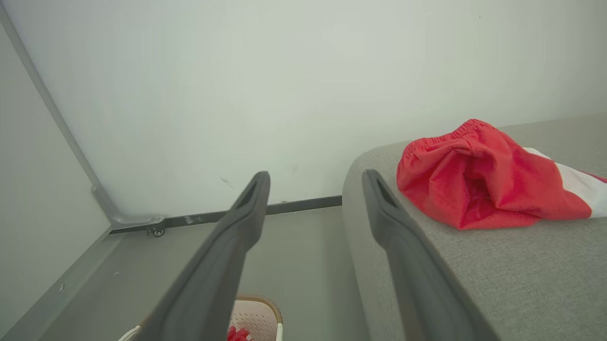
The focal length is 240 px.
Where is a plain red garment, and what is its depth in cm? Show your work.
Position in the image: (477, 183)
Edges: (489, 124), (496, 227)
Size in pixels = √((496 − 489)² + (227 − 124)²) = 103 px
Physical size ≈ 12.4 cm
Distance from the camera = focal length × physical size ÷ size in pixels = 240 × 12.4 ÷ 103 = 28.9 cm
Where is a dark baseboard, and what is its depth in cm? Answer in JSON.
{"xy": [329, 201], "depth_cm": 97.9}
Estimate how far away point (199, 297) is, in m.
0.06
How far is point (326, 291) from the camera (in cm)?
67.5
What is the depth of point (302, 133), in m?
0.83
